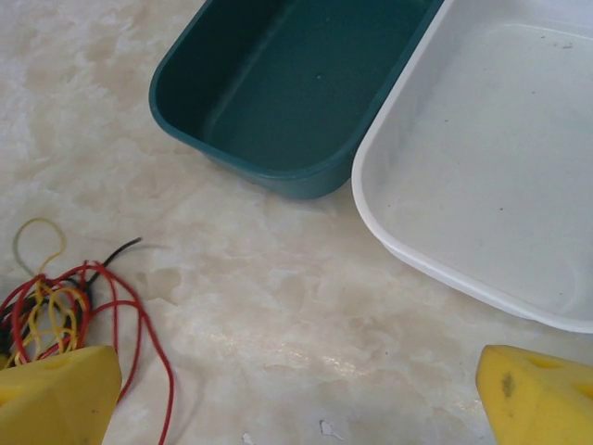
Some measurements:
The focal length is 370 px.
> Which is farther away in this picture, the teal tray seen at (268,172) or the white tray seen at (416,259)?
The teal tray is farther.
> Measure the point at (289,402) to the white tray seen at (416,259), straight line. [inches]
Roughly 5.0 inches.
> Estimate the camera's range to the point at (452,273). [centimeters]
Close to 17.8 centimeters.
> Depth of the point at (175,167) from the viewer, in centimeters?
Looks like 31.5 centimeters.
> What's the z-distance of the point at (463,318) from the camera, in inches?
Maybe 9.0 inches.
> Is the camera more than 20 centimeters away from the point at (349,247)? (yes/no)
Yes.
